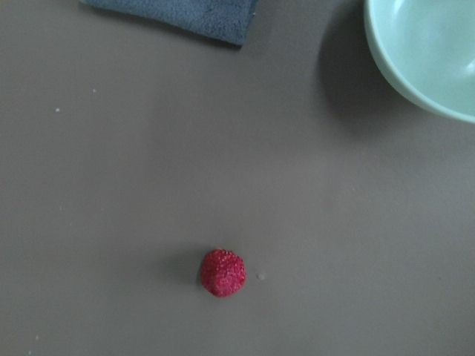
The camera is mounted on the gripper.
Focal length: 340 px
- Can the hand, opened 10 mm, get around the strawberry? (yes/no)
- no
